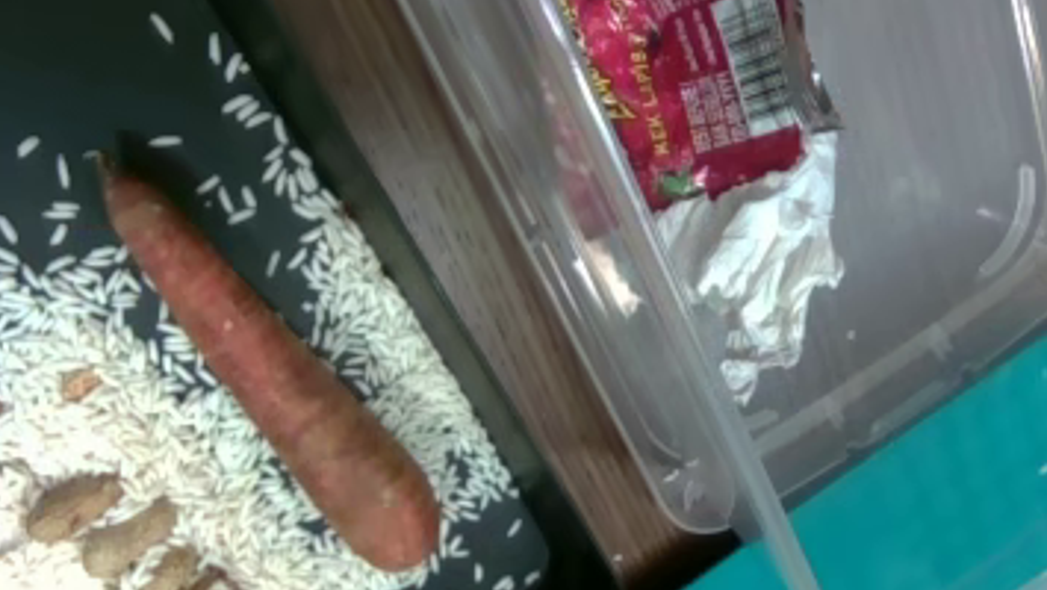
the carrot length estimate ... 125 mm
the carrot width ... 20 mm
